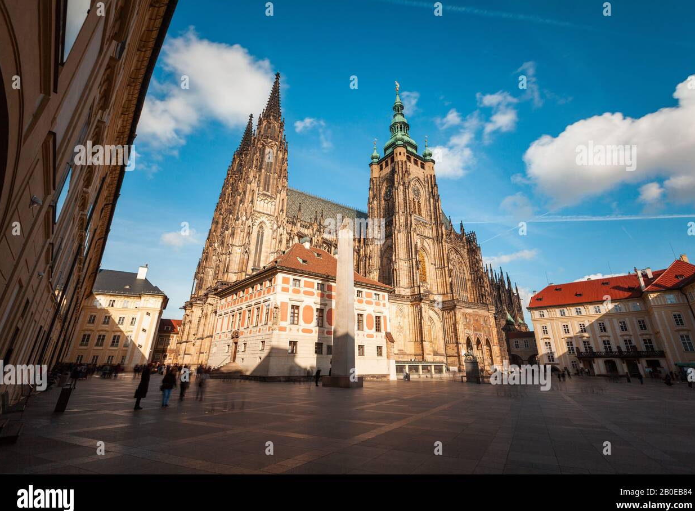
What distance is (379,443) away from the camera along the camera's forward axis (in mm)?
5609

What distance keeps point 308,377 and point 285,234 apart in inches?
1077

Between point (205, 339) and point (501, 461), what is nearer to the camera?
point (501, 461)

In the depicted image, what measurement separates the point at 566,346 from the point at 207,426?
54.1m

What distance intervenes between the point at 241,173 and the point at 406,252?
115 feet

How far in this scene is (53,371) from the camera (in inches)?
1070

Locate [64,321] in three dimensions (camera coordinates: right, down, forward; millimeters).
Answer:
(-20752, 4854, 22245)

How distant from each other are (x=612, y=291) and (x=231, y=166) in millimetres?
75822

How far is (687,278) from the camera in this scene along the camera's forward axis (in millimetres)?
36711

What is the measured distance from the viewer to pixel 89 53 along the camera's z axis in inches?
193

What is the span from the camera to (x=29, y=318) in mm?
9020

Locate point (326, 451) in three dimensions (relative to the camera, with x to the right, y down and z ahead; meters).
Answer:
(-0.35, 3.34, 5.05)

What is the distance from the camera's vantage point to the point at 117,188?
18.8 m

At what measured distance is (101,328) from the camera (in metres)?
47.9

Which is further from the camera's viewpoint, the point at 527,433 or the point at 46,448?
the point at 527,433

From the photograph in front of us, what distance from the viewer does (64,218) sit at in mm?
8385

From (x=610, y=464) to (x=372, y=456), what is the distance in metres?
3.61

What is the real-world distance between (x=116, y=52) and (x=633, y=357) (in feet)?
191

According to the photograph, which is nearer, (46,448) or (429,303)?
(46,448)

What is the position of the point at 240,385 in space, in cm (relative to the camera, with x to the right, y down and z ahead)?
(-809, 979, 2251)

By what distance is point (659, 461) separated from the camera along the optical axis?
4.59 m

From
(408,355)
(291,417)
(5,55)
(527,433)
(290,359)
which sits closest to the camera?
(5,55)
